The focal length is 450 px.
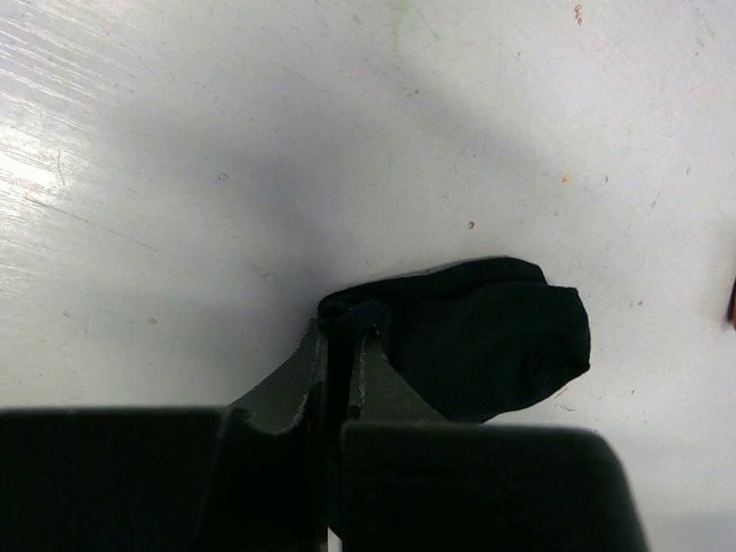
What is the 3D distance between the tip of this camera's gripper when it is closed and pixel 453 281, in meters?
0.046

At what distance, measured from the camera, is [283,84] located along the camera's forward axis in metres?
0.120

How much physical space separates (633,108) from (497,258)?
0.076 m

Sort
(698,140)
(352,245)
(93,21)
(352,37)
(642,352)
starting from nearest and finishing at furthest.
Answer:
(93,21) < (352,37) < (352,245) < (698,140) < (642,352)

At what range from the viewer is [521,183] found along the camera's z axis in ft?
0.541

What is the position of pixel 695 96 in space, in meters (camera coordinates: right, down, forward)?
(0.132, -0.074, 0.179)

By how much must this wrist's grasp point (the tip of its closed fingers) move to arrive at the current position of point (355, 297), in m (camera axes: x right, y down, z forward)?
(0.002, -0.011, 0.006)

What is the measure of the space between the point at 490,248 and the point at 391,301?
0.147 feet

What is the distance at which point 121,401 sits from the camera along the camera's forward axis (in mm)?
141

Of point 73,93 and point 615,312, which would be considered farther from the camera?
point 615,312

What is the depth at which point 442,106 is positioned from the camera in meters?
0.140

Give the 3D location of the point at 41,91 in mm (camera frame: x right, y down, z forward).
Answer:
(-74, -43, 102)

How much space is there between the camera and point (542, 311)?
0.602ft

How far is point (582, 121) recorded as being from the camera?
16.3cm

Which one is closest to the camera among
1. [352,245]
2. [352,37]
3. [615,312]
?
[352,37]

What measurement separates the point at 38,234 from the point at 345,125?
0.283 feet

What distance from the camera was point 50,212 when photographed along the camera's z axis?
0.112 m

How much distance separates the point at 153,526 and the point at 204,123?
10.8 centimetres

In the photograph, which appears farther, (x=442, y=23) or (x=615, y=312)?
(x=615, y=312)

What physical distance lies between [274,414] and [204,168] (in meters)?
0.076

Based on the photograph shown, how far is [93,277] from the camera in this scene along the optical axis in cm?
12.3

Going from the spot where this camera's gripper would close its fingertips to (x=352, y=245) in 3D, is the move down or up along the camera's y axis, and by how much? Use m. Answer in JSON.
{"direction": "up", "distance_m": 0.029}

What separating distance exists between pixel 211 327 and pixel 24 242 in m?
0.054

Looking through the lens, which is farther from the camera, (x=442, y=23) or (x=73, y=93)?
(x=442, y=23)

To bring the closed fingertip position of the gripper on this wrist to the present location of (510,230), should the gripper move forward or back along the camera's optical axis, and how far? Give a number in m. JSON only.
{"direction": "forward", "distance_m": 0.023}

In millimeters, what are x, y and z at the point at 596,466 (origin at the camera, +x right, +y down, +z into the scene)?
(16, 13, 32)

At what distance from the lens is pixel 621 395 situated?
0.258m
